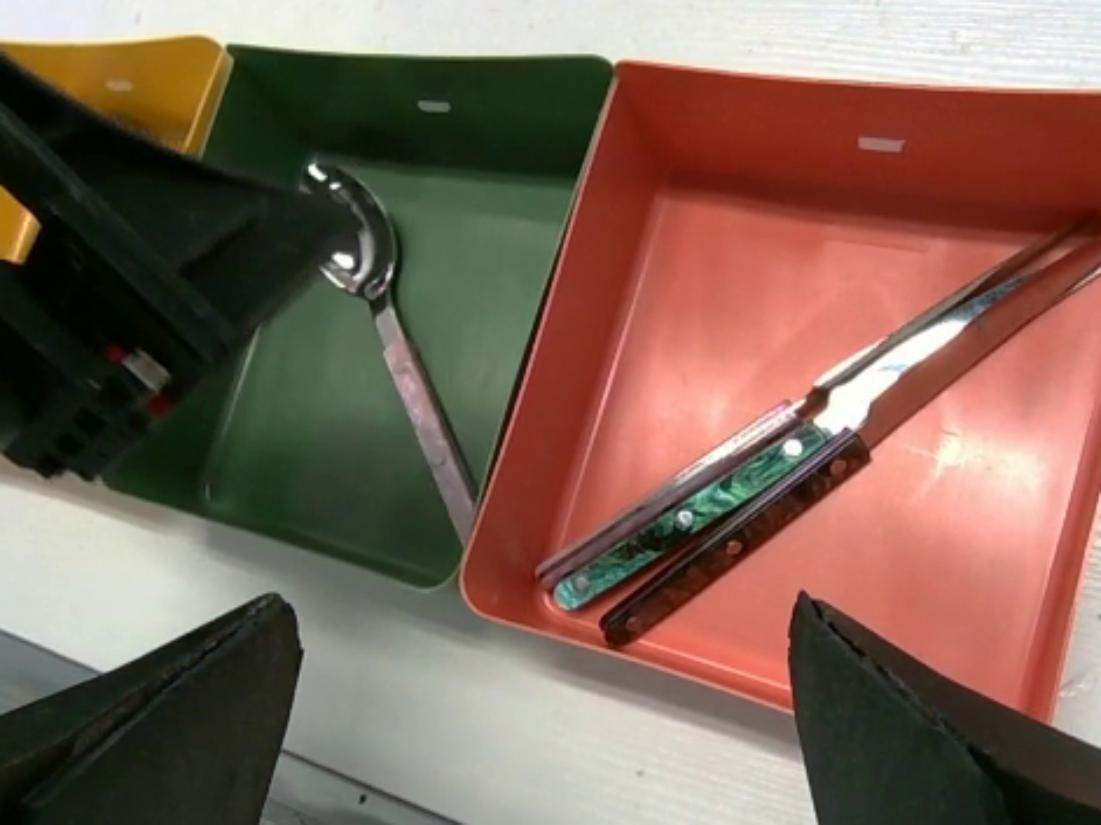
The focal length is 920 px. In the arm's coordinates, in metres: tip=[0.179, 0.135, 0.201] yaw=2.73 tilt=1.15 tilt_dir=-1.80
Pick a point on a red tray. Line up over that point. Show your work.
Red tray: at (763, 223)
Where the gripper would land: (761, 676)
Error right in the image: about 0.008 m
Error up in the image: about 0.174 m
Image right, in the arm's axes = (cos(yaw), sin(yaw)) = (cos(2.73), sin(2.73)) = (-0.916, 0.400)
Image up, in the arm's axes = (-sin(yaw), cos(yaw)) = (-0.400, -0.916)
Move = error right * image right + error up * image up = 0.008 * (-0.916, 0.400) + 0.174 * (-0.400, -0.916) = (-0.077, -0.156) m
Target = tip + move = (0.179, 0.135) + (-0.077, -0.156) = (0.102, -0.021) m
Length of the move = sqrt((-0.077)^2 + (-0.156)^2) = 0.174 m
Lined up already (within 0.02 m)? 0.174 >= 0.02, so no
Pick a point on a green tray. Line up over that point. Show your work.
Green tray: at (295, 449)
Where the gripper would land: (761, 676)
Error right in the image: about -0.208 m
Error up in the image: about 0.104 m
Image right, in the arm's axes = (cos(yaw), sin(yaw)) = (cos(2.73), sin(2.73)) = (-0.916, 0.400)
Image up, in the arm's axes = (-sin(yaw), cos(yaw)) = (-0.400, -0.916)
Move = error right * image right + error up * image up = -0.208 * (-0.916, 0.400) + 0.104 * (-0.400, -0.916) = (0.149, -0.178) m
Target = tip + move = (0.179, 0.135) + (0.149, -0.178) = (0.328, -0.043) m
Length of the move = sqrt(0.149^2 + (-0.178)^2) = 0.232 m
Lined up already (within 0.02 m)? 0.232 >= 0.02, so no
